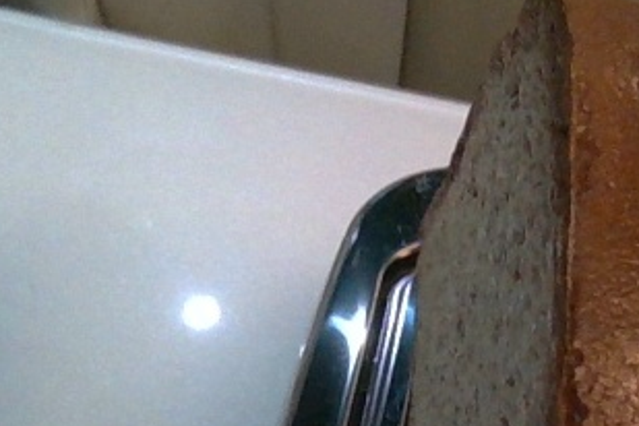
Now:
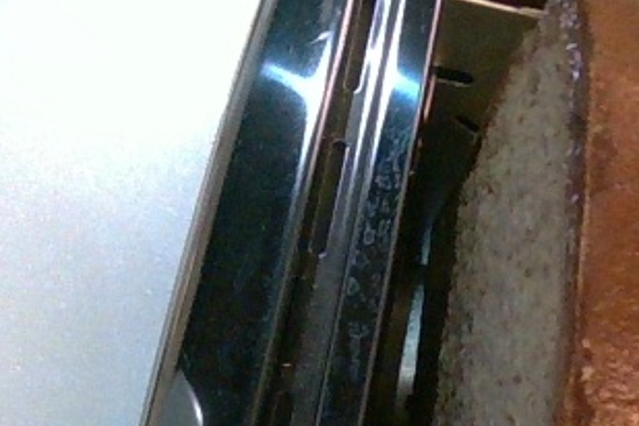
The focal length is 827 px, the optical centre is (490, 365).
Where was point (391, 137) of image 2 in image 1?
[395, 389]
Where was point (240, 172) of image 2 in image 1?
[304, 412]
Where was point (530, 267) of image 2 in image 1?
moved
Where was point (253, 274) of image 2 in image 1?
out of view
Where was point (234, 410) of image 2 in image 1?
out of view
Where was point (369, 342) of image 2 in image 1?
out of view
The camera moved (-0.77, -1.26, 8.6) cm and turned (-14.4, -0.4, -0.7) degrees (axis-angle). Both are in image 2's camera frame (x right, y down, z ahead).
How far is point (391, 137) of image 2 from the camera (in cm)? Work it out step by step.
Same point in image 1: (395, 389)
Lens distortion: small
Without the rotation = (395, 389) rotated by (14.4, 0.4, 0.7) degrees = (400, 177)
Shift in y = 177 - 137 = 40 px
Pixels from centre = 177 - 365 = -188 px
Depth = (focal length * move down - pixels from centre * move ahead) / shift = (827 * (-1.26) - (-188) * 8.6) / 40 = (-1042.02 - (-1616.8)) / 40 = 574.78 / 40 = 14.4 cm
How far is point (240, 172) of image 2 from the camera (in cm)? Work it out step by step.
Same point in image 1: (304, 412)
Lens distortion: small
Without the rotation = (304, 412) rotated by (14.4, 0.4, 0.7) degrees = (308, 200)
Shift in x = 308 - 240 = 68 px
Pixels from centre = 308 - 490 = -182 px
Depth = (focal length * move right - pixels from centre * move ahead) / shift = (827 * (-0.77) - (-182) * 8.6) / 68 = (-636.79 - (-1565.2)) / 68 = 928.41 / 68 = 13.7 cm
